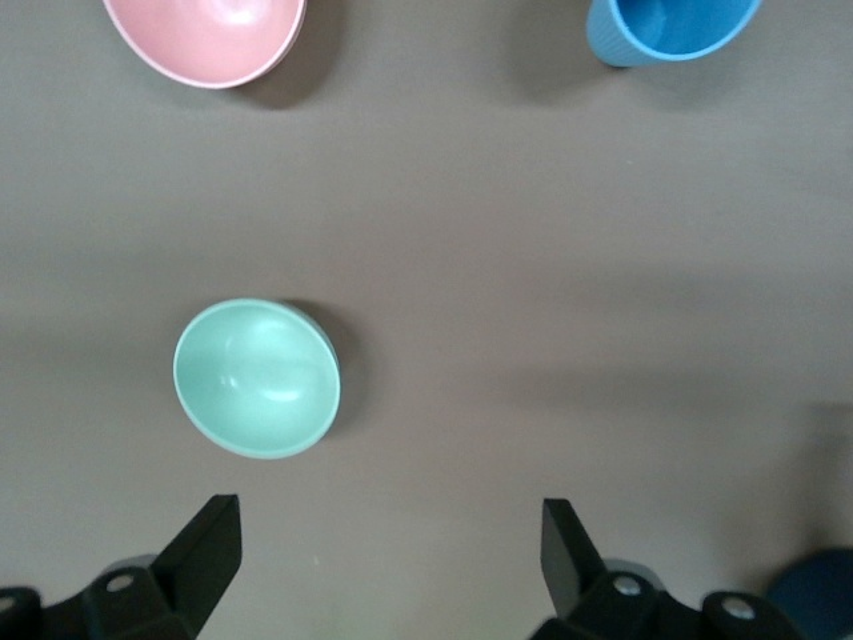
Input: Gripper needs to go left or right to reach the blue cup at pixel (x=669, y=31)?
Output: right
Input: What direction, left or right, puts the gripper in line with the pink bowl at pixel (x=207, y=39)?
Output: left
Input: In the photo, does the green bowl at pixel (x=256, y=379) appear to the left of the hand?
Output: yep
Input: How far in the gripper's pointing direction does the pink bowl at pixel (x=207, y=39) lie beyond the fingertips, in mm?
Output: ~239 millimetres
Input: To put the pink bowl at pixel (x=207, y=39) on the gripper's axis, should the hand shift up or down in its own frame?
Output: up
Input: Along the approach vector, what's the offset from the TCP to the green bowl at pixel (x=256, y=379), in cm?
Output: ~29.7 centimetres
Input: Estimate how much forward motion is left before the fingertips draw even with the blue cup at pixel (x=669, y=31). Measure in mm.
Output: ~217 millimetres
